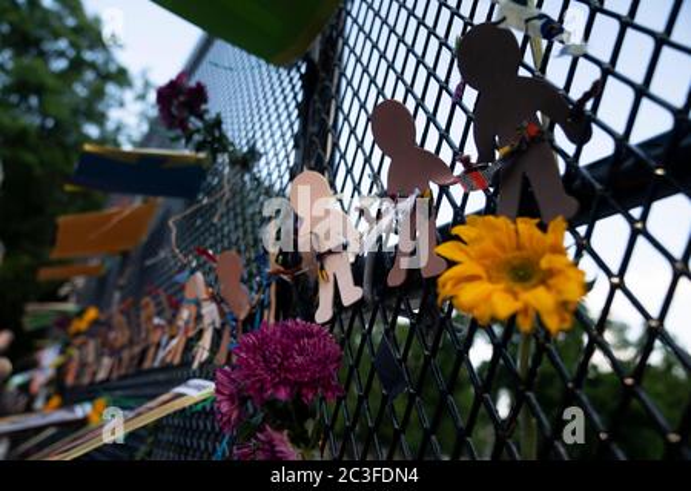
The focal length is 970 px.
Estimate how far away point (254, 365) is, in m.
0.73
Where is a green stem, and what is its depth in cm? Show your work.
Pixel: (525, 413)
Edge pixels: (524, 333), (528, 459)
Span in pixels = √((528 − 524)² + (459 − 333)²) = 126 px
Real span ≈ 8.4 cm
Depth = focal length × real span / span in pixels = 970 × 8.4 / 126 = 64.7 cm
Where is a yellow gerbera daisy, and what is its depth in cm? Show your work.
Pixel: (512, 272)
Edge pixels: (436, 252), (584, 292)
Span in pixels = √((584 − 436)² + (292 − 252)²) = 153 px
Real span ≈ 9.1 cm
Depth = focal length × real span / span in pixels = 970 × 9.1 / 153 = 57.7 cm
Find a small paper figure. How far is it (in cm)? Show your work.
Pixel: (516, 121)
Edge pixels: (478, 25), (555, 217)
Span in pixels = √((555 − 478)² + (217 − 25)²) = 207 px
Real span ≈ 14.1 cm
Depth = focal length × real span / span in pixels = 970 × 14.1 / 207 = 66.1 cm
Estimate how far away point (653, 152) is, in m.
0.61
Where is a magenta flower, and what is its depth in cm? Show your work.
Pixel: (289, 362)
Edge pixels: (237, 361), (340, 364)
Span in pixels = √((340 − 237)² + (364 − 361)²) = 103 px
Real span ≈ 7.8 cm
Depth = focal length × real span / span in pixels = 970 × 7.8 / 103 = 73.5 cm
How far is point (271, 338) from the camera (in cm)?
73.9
